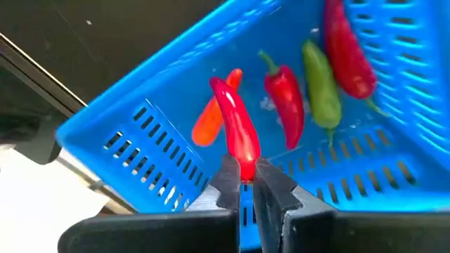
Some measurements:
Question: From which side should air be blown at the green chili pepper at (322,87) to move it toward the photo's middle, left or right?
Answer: right

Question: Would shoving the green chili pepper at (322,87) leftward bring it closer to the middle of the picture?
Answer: yes

